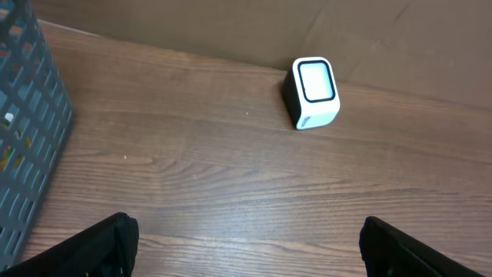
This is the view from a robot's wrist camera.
depth to the grey-blue plastic basket at [36, 120] (metres): 0.29
gripper lateral delta to the grey-blue plastic basket at [36, 120] (metres; count right as positive): -0.25
